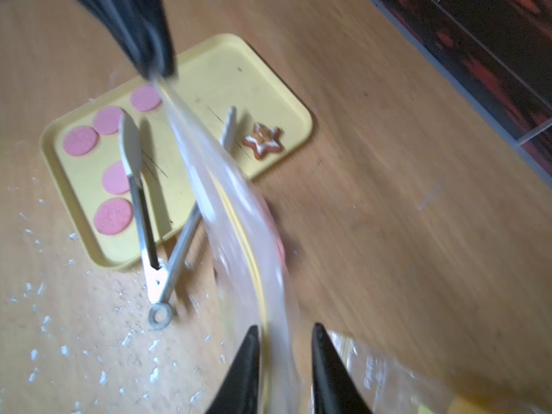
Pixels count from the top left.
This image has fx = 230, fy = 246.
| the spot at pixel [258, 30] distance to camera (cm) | 37.9 |
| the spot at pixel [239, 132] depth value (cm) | 31.6 |
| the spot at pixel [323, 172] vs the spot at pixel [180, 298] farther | spot at pixel [323, 172] |
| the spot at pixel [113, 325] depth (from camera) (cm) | 24.4 |
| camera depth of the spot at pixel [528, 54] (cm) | 27.8 |
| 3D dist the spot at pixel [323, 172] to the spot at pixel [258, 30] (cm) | 26.0 |
